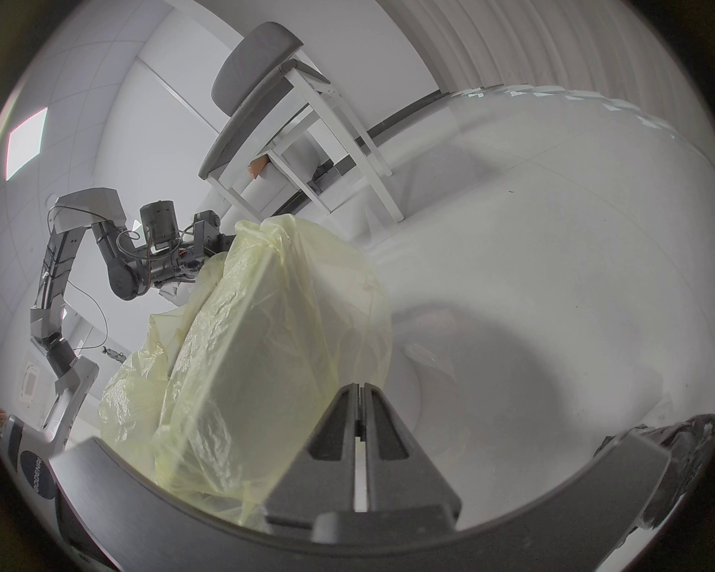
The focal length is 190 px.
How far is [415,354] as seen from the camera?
0.261m

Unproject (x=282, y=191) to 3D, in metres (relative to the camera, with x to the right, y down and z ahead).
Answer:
(-0.526, -0.679, 1.223)

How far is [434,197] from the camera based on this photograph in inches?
17.72

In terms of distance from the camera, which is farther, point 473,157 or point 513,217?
point 473,157

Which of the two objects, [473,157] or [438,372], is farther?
[473,157]

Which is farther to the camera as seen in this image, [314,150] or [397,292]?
[314,150]

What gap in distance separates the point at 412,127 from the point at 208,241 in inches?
57.59

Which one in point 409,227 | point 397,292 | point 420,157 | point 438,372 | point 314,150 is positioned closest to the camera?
point 438,372

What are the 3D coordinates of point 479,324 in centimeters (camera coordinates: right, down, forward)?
(16.3, 5.0, 22.7)

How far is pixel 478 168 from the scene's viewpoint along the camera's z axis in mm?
405

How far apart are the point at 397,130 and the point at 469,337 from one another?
1684mm

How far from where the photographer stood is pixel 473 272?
0.903 ft

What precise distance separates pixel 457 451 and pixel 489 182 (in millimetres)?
508

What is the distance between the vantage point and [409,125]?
1151 millimetres

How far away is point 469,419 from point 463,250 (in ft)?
0.857

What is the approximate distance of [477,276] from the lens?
0.267 metres

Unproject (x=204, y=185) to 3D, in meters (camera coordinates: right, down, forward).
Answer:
(-1.771, -1.183, 1.710)

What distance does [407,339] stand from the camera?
0.284m

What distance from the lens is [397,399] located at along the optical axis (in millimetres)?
231

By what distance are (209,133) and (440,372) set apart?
2.659 metres

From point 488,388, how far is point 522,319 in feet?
0.315

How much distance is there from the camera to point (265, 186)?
1.159 metres

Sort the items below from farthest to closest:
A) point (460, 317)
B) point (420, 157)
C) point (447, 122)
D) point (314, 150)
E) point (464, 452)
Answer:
point (314, 150) → point (447, 122) → point (420, 157) → point (460, 317) → point (464, 452)
